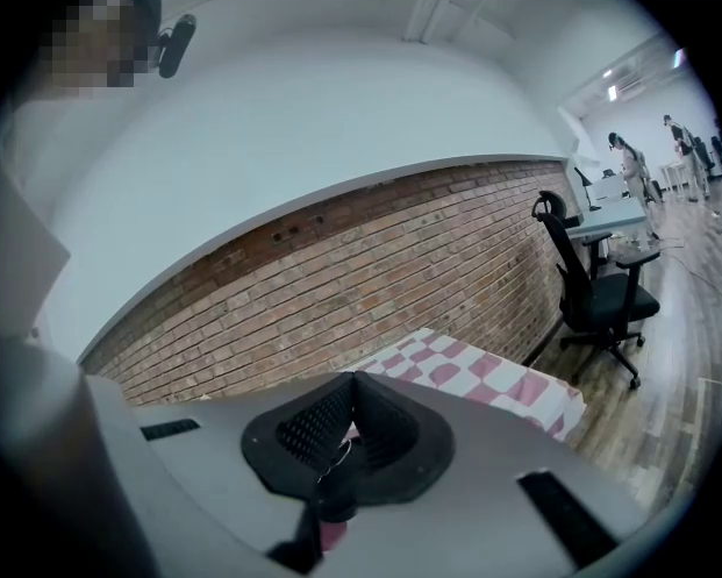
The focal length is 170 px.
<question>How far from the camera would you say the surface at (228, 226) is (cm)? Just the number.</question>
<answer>51.5</answer>
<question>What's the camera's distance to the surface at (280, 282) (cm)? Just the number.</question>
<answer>67.5</answer>
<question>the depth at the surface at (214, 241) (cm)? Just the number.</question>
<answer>53.1</answer>
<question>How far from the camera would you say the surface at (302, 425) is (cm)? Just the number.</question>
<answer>6.4</answer>
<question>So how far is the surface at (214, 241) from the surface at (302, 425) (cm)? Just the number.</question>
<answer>73.7</answer>
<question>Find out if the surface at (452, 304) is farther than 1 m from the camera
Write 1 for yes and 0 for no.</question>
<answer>0</answer>
